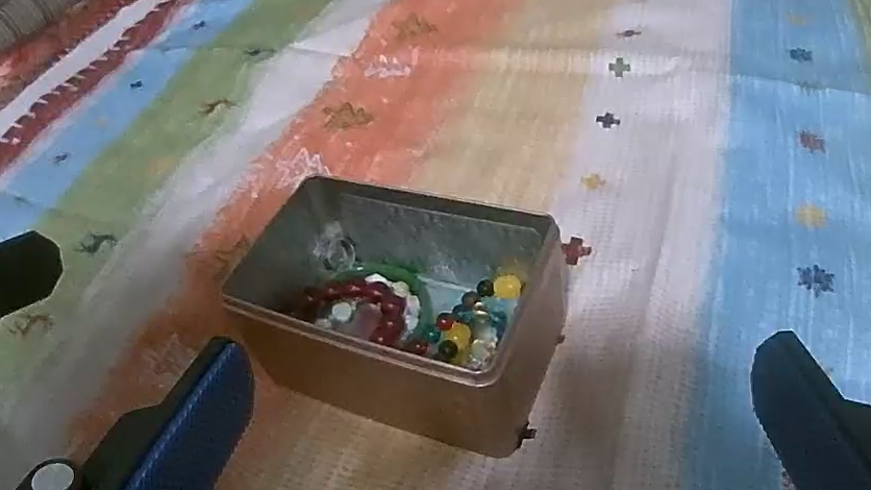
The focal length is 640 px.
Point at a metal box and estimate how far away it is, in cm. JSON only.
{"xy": [459, 240], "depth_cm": 32.2}
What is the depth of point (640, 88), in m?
0.46
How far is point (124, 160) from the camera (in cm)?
46.2
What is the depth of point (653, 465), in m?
0.25
